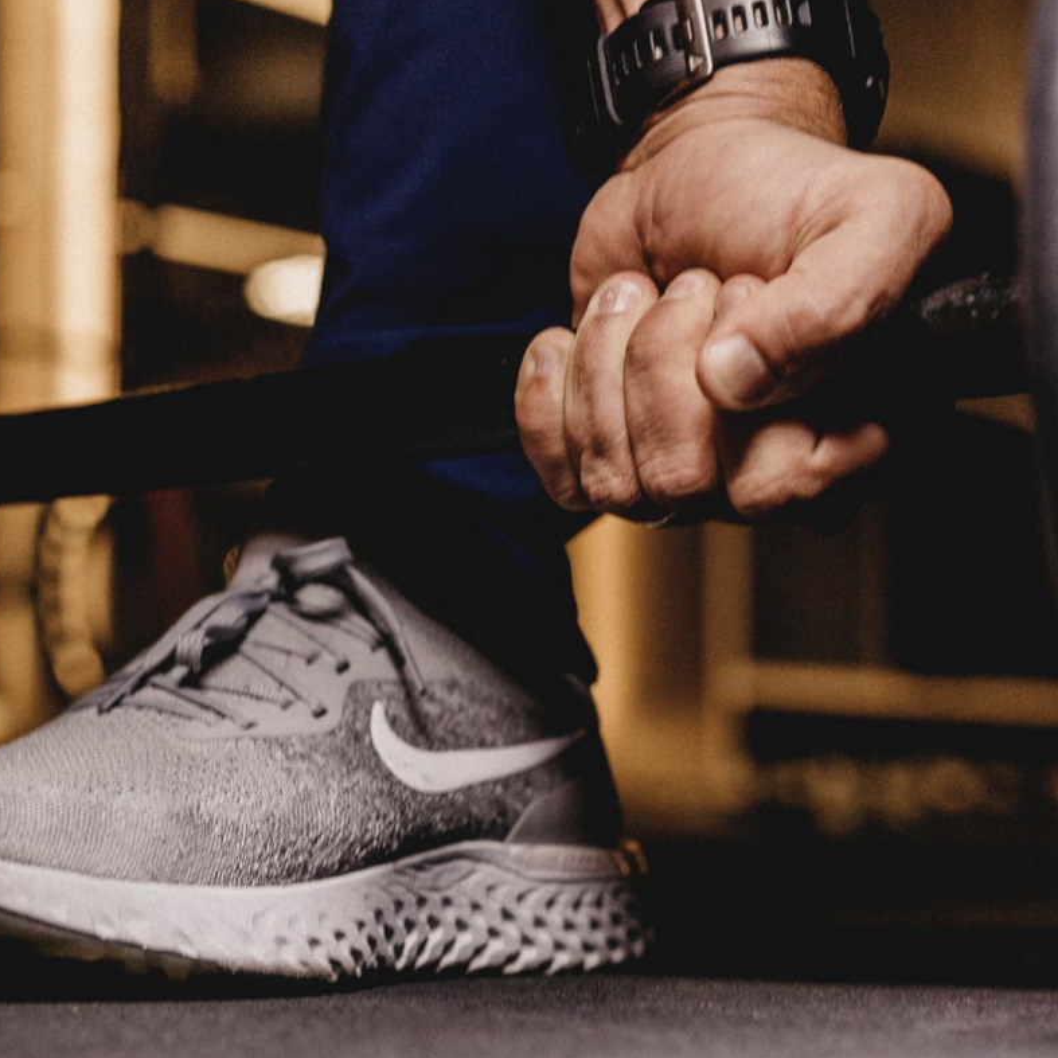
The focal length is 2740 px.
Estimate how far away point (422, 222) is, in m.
0.920
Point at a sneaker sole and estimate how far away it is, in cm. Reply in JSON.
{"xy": [188, 921], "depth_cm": 77.8}
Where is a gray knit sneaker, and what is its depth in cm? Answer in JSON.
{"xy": [242, 812], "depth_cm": 80.4}
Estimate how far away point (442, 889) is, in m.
0.852
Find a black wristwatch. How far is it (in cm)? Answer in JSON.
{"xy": [727, 39], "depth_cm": 81.3}
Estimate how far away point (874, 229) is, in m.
0.737
